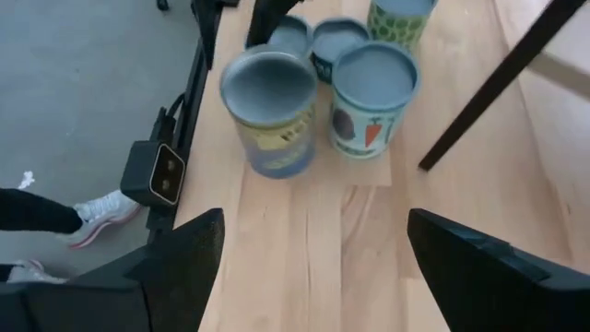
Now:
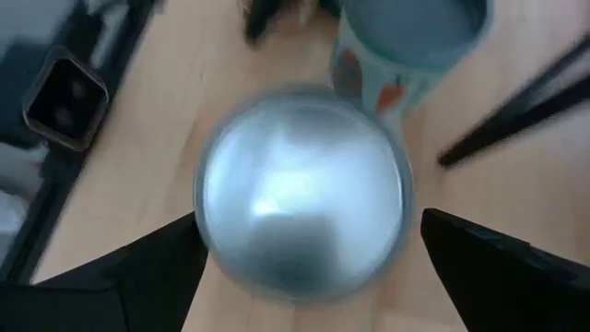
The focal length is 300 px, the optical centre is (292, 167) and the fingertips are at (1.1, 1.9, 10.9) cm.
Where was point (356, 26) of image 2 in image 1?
[340, 93]
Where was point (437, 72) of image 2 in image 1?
[398, 110]
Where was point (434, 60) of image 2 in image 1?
[393, 104]
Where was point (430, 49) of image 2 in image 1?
[389, 98]
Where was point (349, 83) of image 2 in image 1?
[345, 127]
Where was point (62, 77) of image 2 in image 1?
[164, 159]
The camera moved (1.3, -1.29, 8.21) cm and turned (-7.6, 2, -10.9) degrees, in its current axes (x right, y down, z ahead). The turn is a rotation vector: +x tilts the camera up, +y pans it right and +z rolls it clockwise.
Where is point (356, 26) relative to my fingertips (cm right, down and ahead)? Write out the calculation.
In image 1: (340, 93)
Lens distortion: small
Corrected for the turn = (340, 93) rotated by (7.6, -2, 10.9) degrees = (349, 60)
Shift in y = 60 - 26 = 34 px
Pixels from centre = 60 - 167 = -107 px
Depth = (focal length · move down - pixels from centre · move ahead) / shift = (300 · (-1.29) - (-107) · 8.21) / 34 = (-387 - (-878.47)) / 34 = 491.47 / 34 = 14.5 cm
Right of the camera = (x - centre x) · depth / focal length = (356 - 292) · 14.5 / 300 = 3.1 cm
Down from the camera = (y - centre y) · depth / focal length = (26 - 167) · 14.5 / 300 = -6.8 cm
From the fingertips = (right, down, depth) - fingertips = (3.1, -6.8, 14.5) - (1.1, 1.9, 10.9) = (2.0, -8.7, 3.6) cm
Between the fingers? no
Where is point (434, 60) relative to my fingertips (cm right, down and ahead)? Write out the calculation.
In image 1: (393, 104)
Lens distortion: small
Corrected for the turn = (393, 104) rotated by (7.6, -2, 10.9) degrees = (399, 82)
Shift in x = 399 - 434 = -35 px
Pixels from centre = 399 - 292 = 107 px
Depth = (focal length · move right - pixels from centre · move ahead) / shift = (300 · 1.3 - 107 · 8.21) / (-35) = (390 - 878.47) / (-35) = -488.47 / (-35) = 14.0 cm
Right of the camera = (x - centre x) · depth / focal length = (434 - 292) · 14.0 / 300 = 6.6 cm
Down from the camera = (y - centre y) · depth / focal length = (60 - 167) · 14.0 / 300 = -5.0 cm
From the fingertips = (right, down, depth) - fingertips = (6.6, -5.0, 14.0) - (1.1, 1.9, 10.9) = (5.5, -6.9, 3.1) cm
Between the fingers? no
